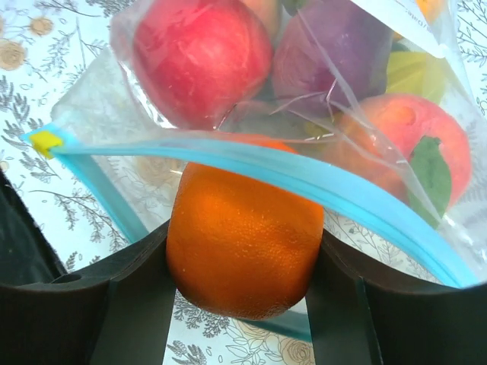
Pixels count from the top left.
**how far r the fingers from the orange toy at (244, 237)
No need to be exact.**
about 5 cm

